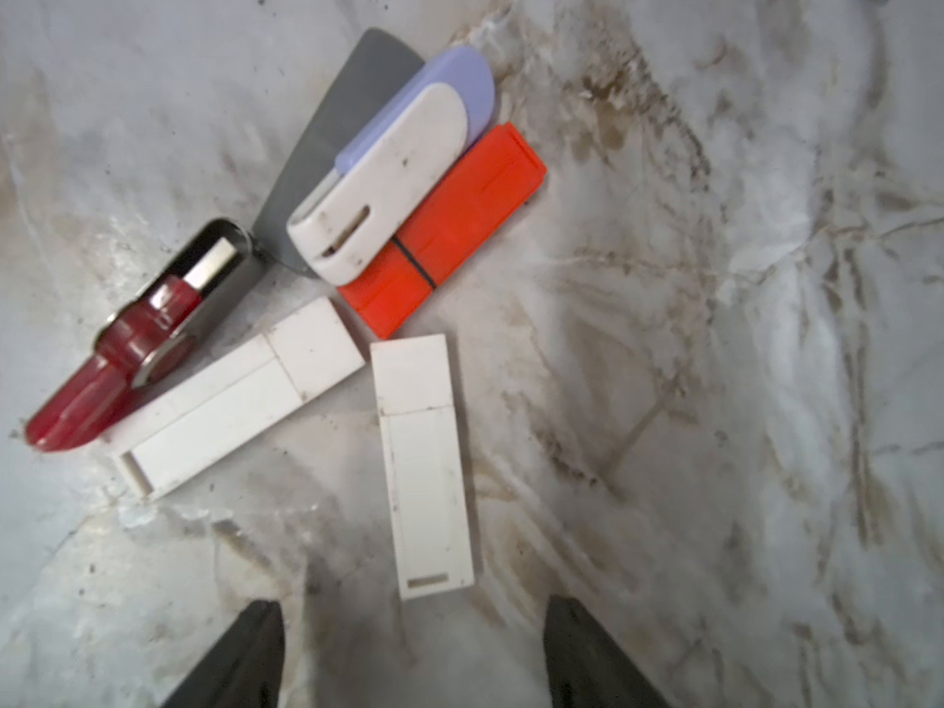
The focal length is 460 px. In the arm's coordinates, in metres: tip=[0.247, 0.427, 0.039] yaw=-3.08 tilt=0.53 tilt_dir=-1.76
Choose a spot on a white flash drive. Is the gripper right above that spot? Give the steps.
White flash drive: pixel (427, 463)
Where the gripper would land: (413, 597)
Gap right in the image ≈ 0.004 m
Gap up in the image ≈ 0.029 m
Image right, in the arm's axes = (cos(yaw), sin(yaw)) = (cos(-3.08), sin(-3.08)) = (-0.998, -0.062)
Image up, in the arm's axes = (-sin(yaw), cos(yaw)) = (0.062, -0.998)
Move = gap right × image right + gap up × image up = 0.004 × (-0.998, -0.062) + 0.029 × (0.062, -0.998) = (-0.002, -0.029) m
New position = tip + move = (0.247, 0.427) + (-0.002, -0.029) = (0.245, 0.398) m
Length of the move = √((-0.002)² + (-0.029)²) = 0.029 m
Lined up (within 0.02 m)? 0.029 ≥ 0.02, so no
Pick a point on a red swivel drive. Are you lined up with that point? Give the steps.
Red swivel drive: pixel (138, 357)
Where the gripper would land: (413, 597)
Gap right in the image ≈ -0.055 m
Gap up in the image ≈ 0.050 m
Image right, in the arm's axes = (cos(yaw), sin(yaw)) = (cos(-3.08), sin(-3.08)) = (-0.998, -0.062)
Image up, in the arm's axes = (-sin(yaw), cos(yaw)) = (0.062, -0.998)
Move = gap right × image right + gap up × image up = -0.055 × (-0.998, -0.062) + 0.050 × (0.062, -0.998) = (0.058, -0.046) m
New position = tip + move = (0.247, 0.427) + (0.058, -0.046) = (0.305, 0.381) m
Length of the move = √(0.058² + (-0.046)²) = 0.074 m
Lined up (within 0.02 m)? 0.074 ≥ 0.02, so no
